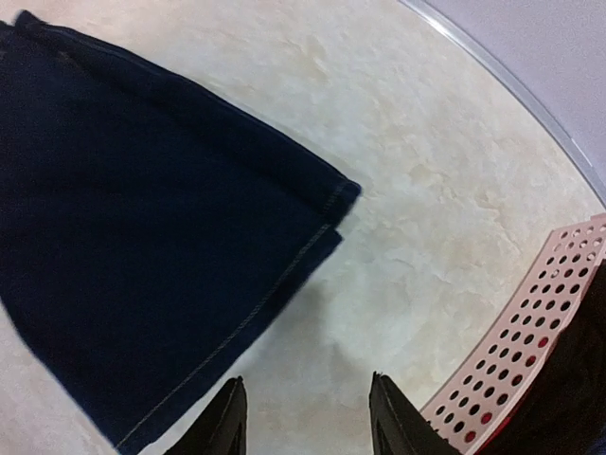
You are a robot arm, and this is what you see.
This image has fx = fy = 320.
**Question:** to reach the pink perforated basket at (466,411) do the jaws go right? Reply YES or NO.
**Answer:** YES

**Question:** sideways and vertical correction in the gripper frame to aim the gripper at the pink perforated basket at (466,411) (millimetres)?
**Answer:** In the end effector's frame, pointing the fingers straight at the pink perforated basket at (466,411) calls for a shift of 104 millimetres to the right and 93 millimetres down.

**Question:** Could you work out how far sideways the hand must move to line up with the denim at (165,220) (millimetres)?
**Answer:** 98 millimetres to the left to line up with the denim at (165,220).

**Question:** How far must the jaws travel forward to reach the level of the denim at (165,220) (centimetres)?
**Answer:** About 13.3 centimetres, forward only.

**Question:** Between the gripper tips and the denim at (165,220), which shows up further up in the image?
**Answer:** The denim at (165,220) is further up in the image.

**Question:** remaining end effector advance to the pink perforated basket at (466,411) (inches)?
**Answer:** Estimated 1.6 inches.

